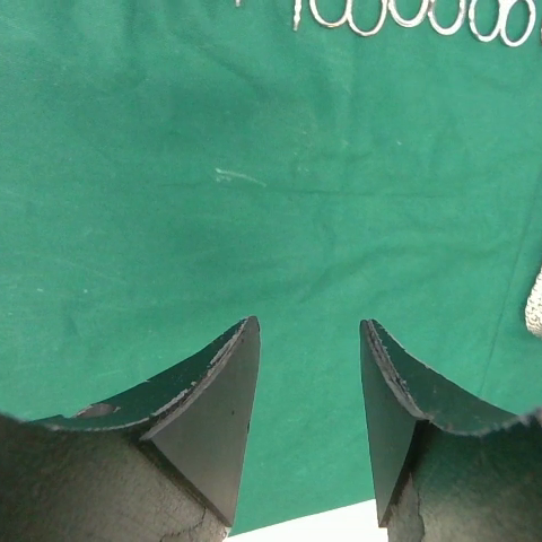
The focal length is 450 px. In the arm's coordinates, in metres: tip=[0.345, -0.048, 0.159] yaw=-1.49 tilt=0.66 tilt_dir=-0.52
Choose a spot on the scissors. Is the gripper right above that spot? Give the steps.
Scissors: at (472, 25)
Spot straight below the gripper: (228, 228)
Offset right in the image ≈ 0.167 m
Offset up in the image ≈ 0.122 m
Image right, in the arm's axes = (cos(yaw), sin(yaw)) = (cos(-1.49), sin(-1.49)) = (0.081, -0.997)
Image up, in the arm's axes = (-sin(yaw), cos(yaw)) = (0.997, 0.081)
Move = offset right · image right + offset up · image up = 0.167 · (0.081, -0.997) + 0.122 · (0.997, 0.081) = (0.135, -0.157) m
Target = tip + move = (0.345, -0.048) + (0.135, -0.157) = (0.480, -0.205) m
Length of the move = √(0.135² + (-0.157)²) = 0.207 m
Lined up (within 0.02 m)? 0.207 ≥ 0.02, so no
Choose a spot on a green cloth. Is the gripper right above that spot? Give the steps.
Green cloth: at (402, 163)
Spot straight below the gripper: (228, 228)
Offset right in the image ≈ 0.121 m
Offset up in the image ≈ 0.034 m
Image right, in the arm's axes = (cos(yaw), sin(yaw)) = (cos(-1.49), sin(-1.49)) = (0.081, -0.997)
Image up, in the arm's axes = (-sin(yaw), cos(yaw)) = (0.997, 0.081)
Move = offset right · image right + offset up · image up = 0.121 · (0.081, -0.997) + 0.034 · (0.997, 0.081) = (0.044, -0.118) m
Target = tip + move = (0.345, -0.048) + (0.044, -0.118) = (0.389, -0.166) m
Length of the move = √(0.044² + (-0.118)²) = 0.126 m
Lined up (within 0.02 m)? 0.126 ≥ 0.02, so no
